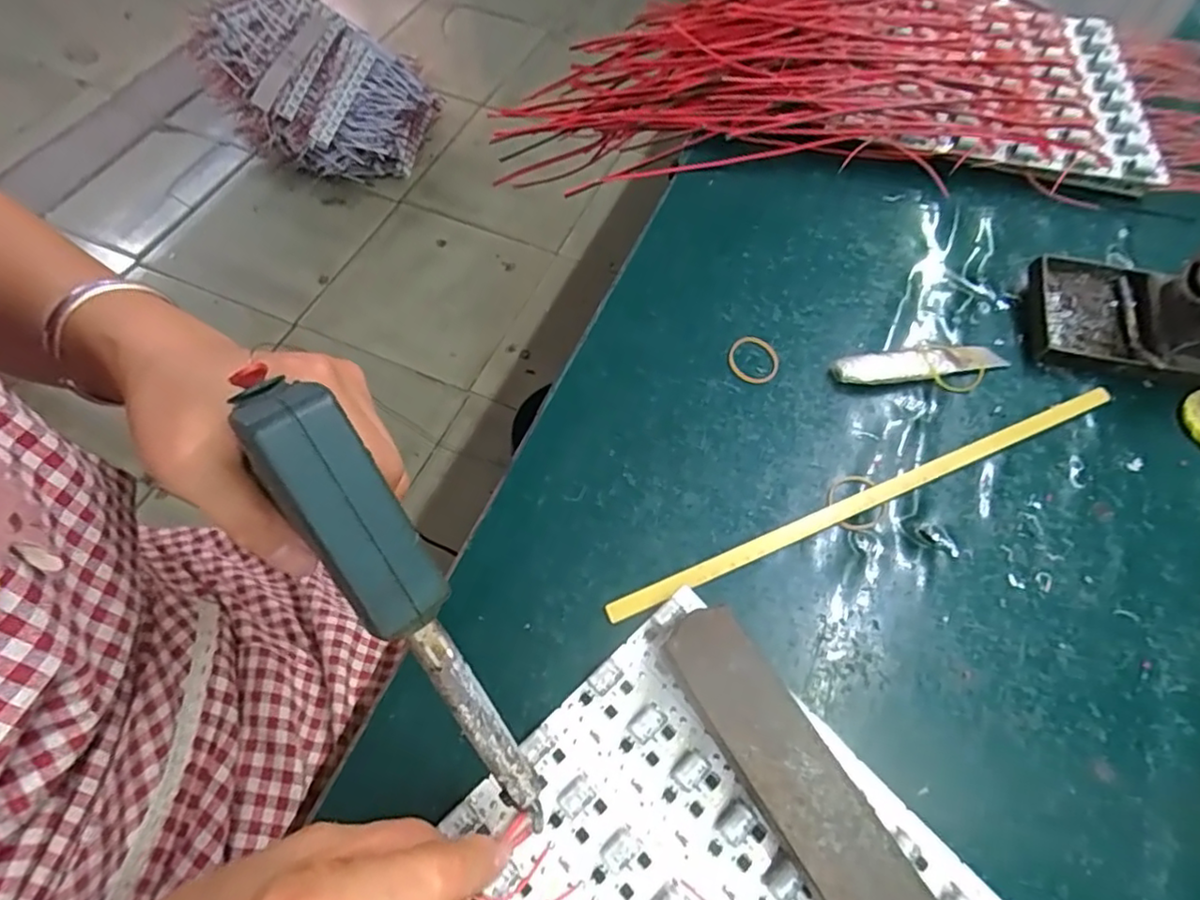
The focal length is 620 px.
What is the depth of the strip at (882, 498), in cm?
32.6
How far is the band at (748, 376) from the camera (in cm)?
36.7
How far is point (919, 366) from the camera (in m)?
0.36
